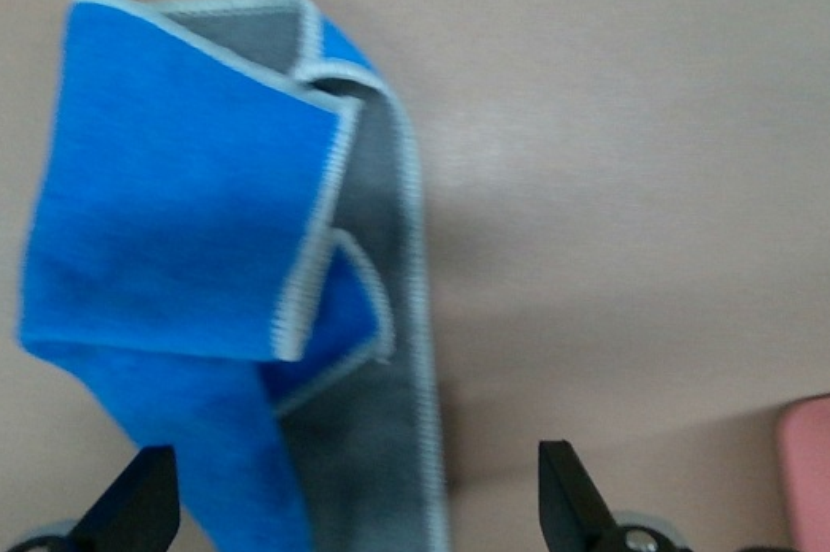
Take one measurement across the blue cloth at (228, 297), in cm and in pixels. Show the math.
Actual size ≈ 12.7 cm
Edges: (23, 314), (421, 282)
Size in the image = sqrt((421 - 23)^2 + (314 - 282)^2) = 399 px
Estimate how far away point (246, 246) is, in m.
0.19
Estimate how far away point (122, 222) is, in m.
0.18
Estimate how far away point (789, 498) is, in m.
0.22
